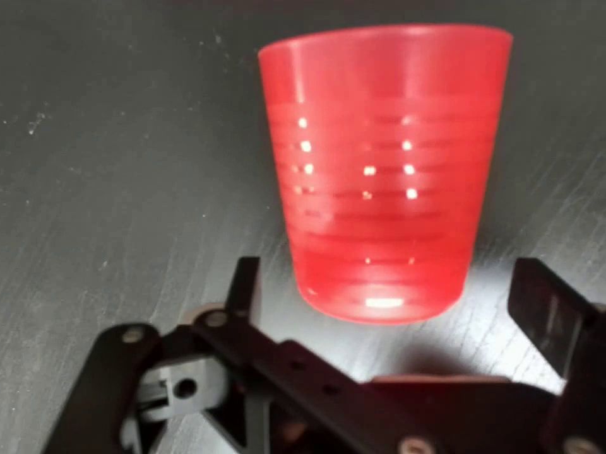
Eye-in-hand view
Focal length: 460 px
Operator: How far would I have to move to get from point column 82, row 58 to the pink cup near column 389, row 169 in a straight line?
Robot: The distance is about 15.1 centimeters.
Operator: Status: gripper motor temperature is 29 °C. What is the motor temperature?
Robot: 29 °C
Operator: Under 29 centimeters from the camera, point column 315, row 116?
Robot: Yes
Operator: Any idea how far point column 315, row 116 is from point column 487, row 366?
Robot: About 13.3 centimeters apart.
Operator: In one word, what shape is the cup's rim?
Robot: Round
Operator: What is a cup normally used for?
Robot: Holding drinks
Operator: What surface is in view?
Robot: It is a dark, scratched, slightly shiny surface.
